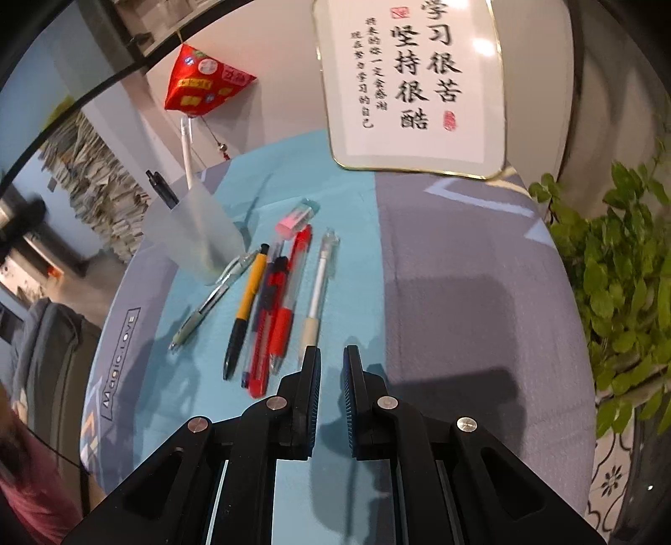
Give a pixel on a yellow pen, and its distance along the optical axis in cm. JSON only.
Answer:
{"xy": [247, 299], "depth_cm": 21.3}

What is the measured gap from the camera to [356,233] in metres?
0.224

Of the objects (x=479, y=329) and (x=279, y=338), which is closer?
(x=479, y=329)

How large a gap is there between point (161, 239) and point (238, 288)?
0.288 ft

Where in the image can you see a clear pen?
(209, 299)

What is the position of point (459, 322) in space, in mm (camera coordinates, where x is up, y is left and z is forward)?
(-24, -84, 156)

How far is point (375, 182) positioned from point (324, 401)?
0.211 metres

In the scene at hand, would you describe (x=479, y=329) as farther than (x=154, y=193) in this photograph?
No

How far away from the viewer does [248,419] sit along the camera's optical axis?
0.067 m

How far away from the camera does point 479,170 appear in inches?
8.09

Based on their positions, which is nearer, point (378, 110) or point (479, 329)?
point (479, 329)

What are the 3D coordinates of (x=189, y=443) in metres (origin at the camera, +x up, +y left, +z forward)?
(-0.043, 0.040, 0.053)

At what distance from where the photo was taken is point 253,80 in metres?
0.430

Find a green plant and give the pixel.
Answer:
(620, 260)

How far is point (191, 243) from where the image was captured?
0.204m

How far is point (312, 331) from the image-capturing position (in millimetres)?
180

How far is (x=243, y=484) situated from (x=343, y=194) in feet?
0.844

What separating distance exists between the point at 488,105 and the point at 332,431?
0.974 ft

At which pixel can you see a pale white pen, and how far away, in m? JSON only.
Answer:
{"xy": [318, 289], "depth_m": 0.198}

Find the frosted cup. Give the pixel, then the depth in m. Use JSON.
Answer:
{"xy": [197, 239], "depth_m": 0.204}

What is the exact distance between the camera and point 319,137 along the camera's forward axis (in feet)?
1.152

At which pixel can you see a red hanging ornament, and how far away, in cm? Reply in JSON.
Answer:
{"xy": [201, 84], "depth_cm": 34.8}

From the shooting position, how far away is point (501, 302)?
0.152 metres
